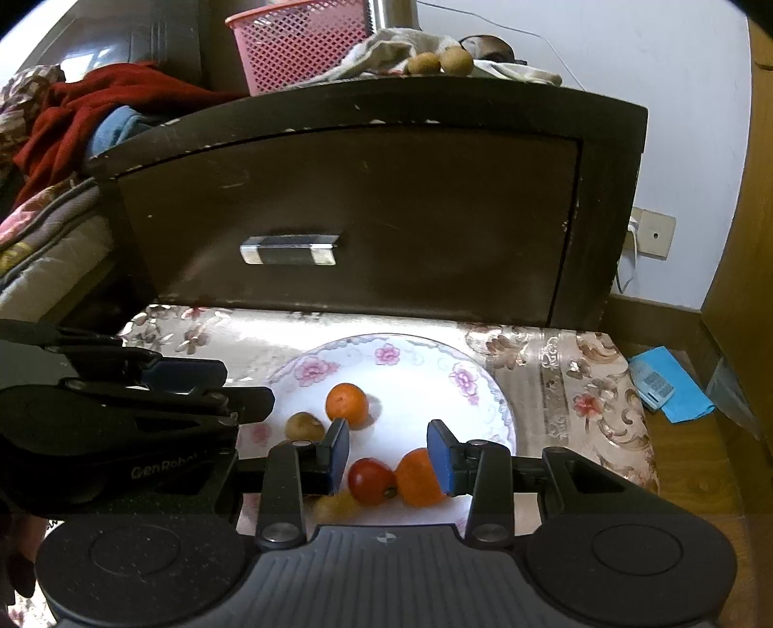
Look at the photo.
- Distance of the pink basket at pixel (300, 43) from the lens in metres? No need to be exact. Format: JSON
- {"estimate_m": 0.33}
- In this image, is the red tomato at pixel (370, 482) narrower than 0.01 m? Format: JSON
- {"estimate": false}
- From this vantage point, how far off is the brown kiwi-like fruit at pixel (304, 425) in metres? No need to be exact. Format: JSON
- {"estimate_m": 0.23}
- Depth estimate for the red tomato at pixel (370, 482), please. Use metres. No need to be exact. Format: JSON
- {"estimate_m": 0.19}
